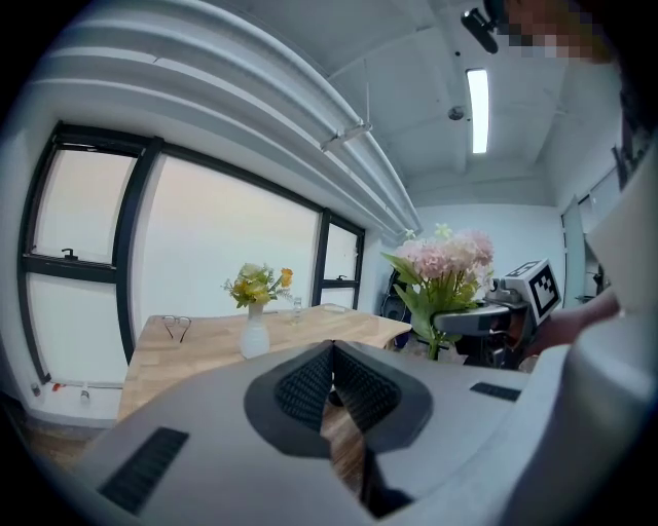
Between point 267,255 and point 327,267, how far is it (m)? -> 0.78m.
Looking at this photo, is point 327,267 farther from the camera than point 280,132? Reply YES or NO. -> YES.
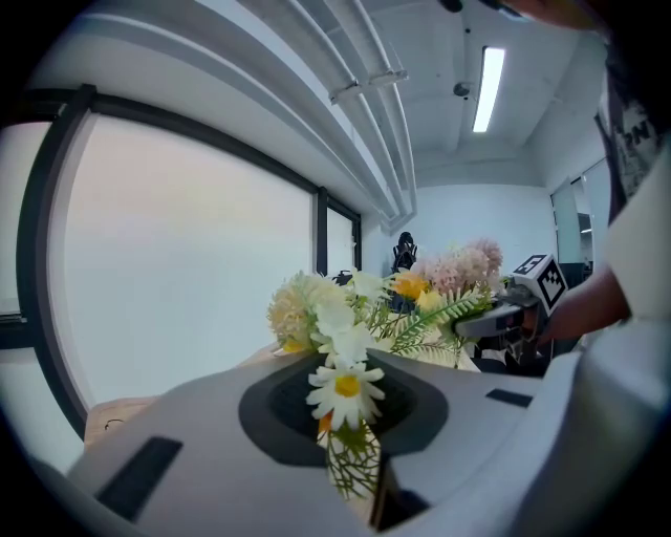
Between point 427,185 and point 389,178, how far is it (m)? -> 1.57m.
Looking at this photo, is point 346,156 farther from the camera than point 389,178? Reply YES or NO. -> NO.
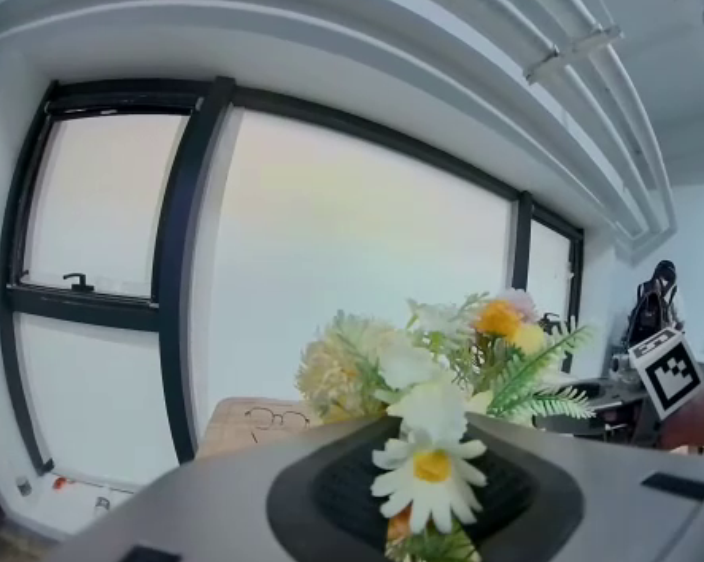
Between point 522,135 and point 379,180, how far is it (m)? -> 0.74m.
Looking at this photo, is point 379,180 farther from the camera than point 526,273? Reply YES or NO. -> NO.
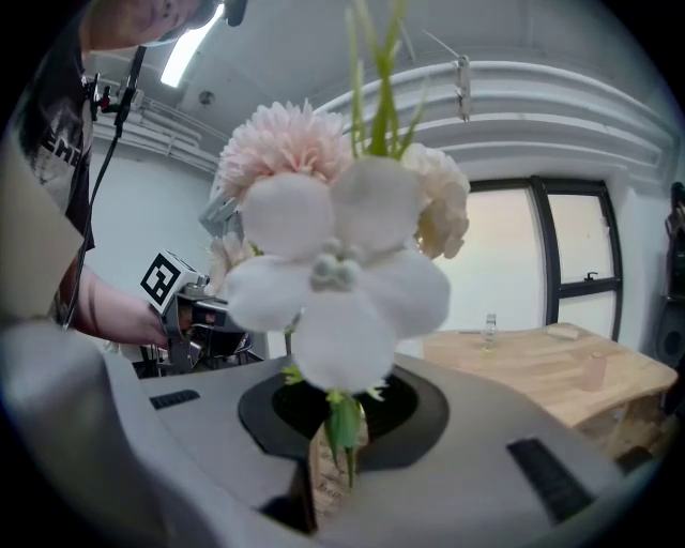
Between point 476,366 and point 490,260, how far is it (m)? -> 0.93m.
Looking at this photo, is point 451,362 farther from the camera than point 477,192? Reply YES or NO. -> NO.
